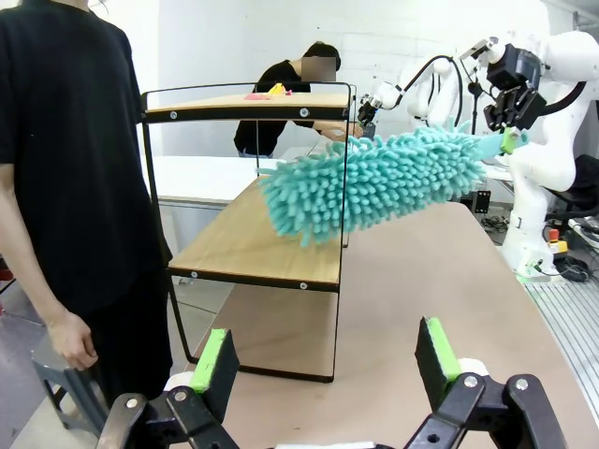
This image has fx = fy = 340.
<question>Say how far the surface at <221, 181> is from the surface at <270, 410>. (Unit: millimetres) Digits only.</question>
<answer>1016</answer>
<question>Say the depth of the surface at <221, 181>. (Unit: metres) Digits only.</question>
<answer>1.252</answer>
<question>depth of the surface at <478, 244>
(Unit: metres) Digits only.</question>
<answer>0.800</answer>
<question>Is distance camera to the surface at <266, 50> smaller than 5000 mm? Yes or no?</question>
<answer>yes</answer>
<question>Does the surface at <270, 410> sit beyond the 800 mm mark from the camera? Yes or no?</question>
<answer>no</answer>
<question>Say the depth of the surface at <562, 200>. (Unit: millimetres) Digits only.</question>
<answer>2254</answer>
